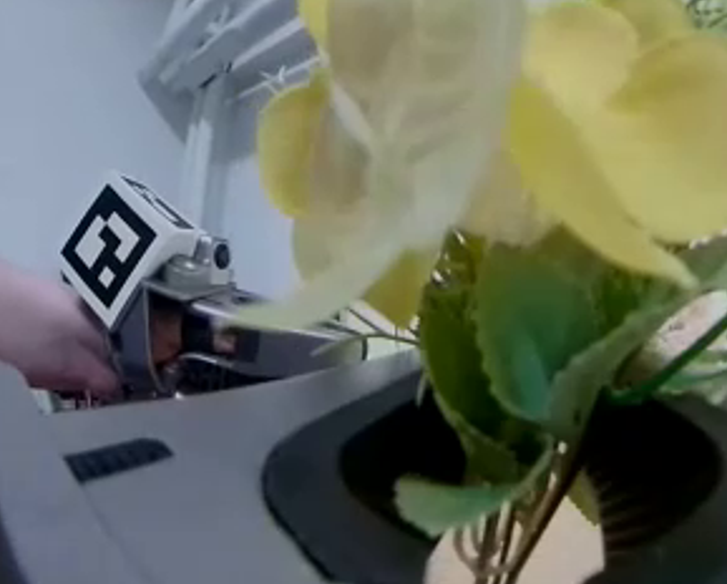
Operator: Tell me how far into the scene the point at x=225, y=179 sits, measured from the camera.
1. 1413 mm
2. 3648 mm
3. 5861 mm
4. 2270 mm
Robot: 4.
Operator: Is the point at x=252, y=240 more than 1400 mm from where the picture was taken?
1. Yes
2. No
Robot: 1.
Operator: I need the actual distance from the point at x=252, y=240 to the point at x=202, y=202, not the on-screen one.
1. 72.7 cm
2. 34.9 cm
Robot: 2.
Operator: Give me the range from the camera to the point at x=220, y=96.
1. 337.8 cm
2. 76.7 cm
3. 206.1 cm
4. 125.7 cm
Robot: 3.
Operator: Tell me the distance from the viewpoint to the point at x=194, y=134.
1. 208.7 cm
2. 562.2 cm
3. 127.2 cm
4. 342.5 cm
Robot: 1.
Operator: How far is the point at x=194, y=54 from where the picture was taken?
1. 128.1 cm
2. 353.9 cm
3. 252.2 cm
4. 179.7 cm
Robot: 4.
